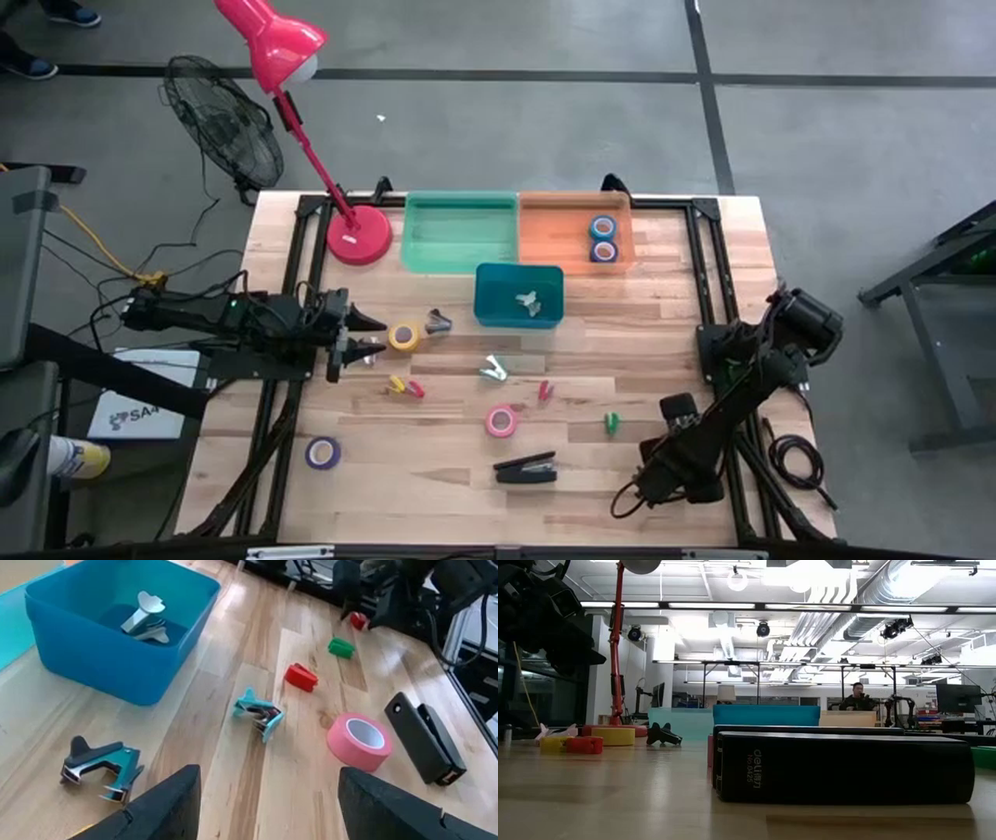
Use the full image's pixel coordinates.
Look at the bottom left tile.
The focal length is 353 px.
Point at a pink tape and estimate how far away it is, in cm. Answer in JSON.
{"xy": [361, 740], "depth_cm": 35.9}
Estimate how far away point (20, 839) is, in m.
0.200
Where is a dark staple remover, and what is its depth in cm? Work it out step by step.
Position in the image: (102, 764)
Endpoints: (69, 750), (134, 780)
Size in the image = sqrt((134 - 69)^2 + (780 - 750)^2) = 72 px
True size: about 4.6 cm
Depth = focal length * true size / size in the image = 353 * 4.6 / 72 = 22.6 cm
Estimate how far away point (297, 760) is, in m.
0.331
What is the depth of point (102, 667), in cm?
28.9
